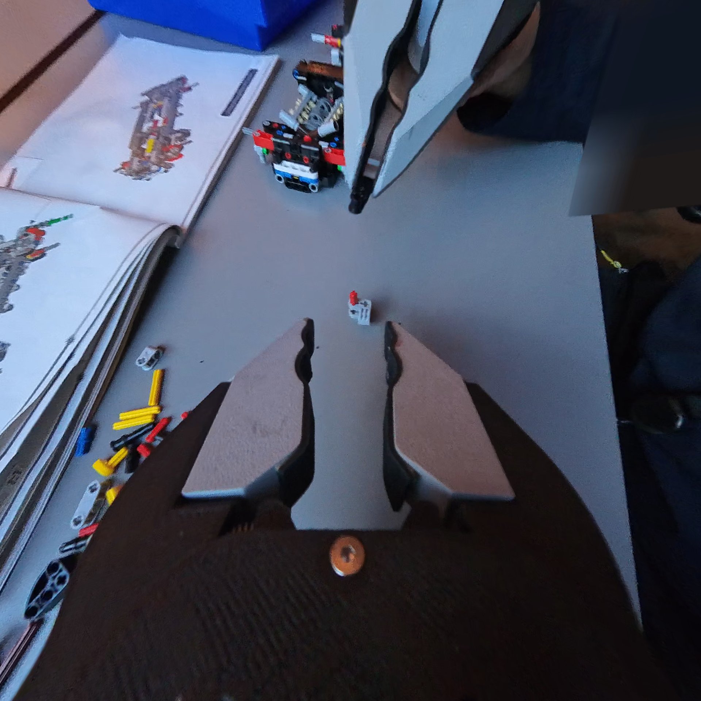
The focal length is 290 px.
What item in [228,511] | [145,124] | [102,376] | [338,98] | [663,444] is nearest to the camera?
[228,511]

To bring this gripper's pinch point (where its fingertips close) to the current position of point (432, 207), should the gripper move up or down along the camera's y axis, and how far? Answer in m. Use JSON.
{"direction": "up", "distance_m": 0.106}

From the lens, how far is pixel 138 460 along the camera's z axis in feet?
0.57

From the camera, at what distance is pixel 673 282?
1.002 feet

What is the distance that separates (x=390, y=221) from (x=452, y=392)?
0.20 metres

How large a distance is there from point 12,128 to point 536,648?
51.8 cm

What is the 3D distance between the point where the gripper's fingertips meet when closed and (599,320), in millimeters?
183

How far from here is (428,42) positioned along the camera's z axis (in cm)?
13.3

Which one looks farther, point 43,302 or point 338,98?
point 338,98

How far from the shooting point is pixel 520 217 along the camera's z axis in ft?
0.80

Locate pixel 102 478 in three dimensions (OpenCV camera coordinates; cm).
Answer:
(-14.5, 7.5, 17.2)

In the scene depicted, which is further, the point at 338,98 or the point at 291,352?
the point at 338,98

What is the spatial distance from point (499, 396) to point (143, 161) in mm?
357

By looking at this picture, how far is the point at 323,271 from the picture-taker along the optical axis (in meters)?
0.23

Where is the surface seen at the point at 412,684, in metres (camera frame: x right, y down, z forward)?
(0.008, 0.043, 0.038)

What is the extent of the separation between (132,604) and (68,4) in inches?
27.54

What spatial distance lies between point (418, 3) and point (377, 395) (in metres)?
0.20

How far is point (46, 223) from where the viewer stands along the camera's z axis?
222 millimetres

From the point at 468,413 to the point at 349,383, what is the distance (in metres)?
0.12

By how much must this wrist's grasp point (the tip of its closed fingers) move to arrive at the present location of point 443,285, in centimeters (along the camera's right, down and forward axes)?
(6.9, -3.3, 6.7)

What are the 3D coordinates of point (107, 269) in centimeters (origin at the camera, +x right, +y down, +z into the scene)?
(-16.8, -5.6, 20.3)

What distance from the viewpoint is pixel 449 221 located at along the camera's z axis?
243mm

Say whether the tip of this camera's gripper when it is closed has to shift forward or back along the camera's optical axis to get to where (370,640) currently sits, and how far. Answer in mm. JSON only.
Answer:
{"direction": "back", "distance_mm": 111}

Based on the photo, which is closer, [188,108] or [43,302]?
[43,302]

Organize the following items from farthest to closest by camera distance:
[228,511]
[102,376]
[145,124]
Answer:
1. [145,124]
2. [102,376]
3. [228,511]

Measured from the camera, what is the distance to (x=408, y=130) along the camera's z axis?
137 mm

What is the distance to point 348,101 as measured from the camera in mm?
144
